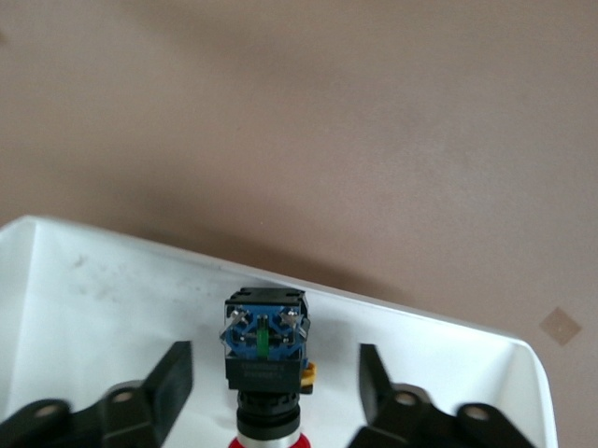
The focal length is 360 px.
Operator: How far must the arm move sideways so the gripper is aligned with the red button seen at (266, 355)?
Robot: left by 0.005 meters
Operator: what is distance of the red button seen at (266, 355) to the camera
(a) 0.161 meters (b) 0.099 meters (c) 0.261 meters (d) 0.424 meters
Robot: a
